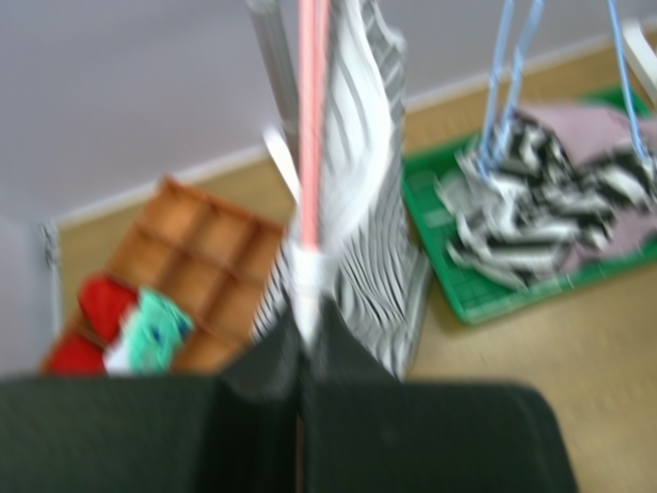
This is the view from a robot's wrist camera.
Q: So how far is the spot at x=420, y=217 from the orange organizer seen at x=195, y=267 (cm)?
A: 34.4
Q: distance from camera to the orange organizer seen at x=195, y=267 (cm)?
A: 61.7
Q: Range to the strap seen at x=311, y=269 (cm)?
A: 10.8
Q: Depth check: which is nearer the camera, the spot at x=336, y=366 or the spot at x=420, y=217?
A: spot at x=336, y=366
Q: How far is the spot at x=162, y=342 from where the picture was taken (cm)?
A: 51.3
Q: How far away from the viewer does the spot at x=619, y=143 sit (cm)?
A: 50.6
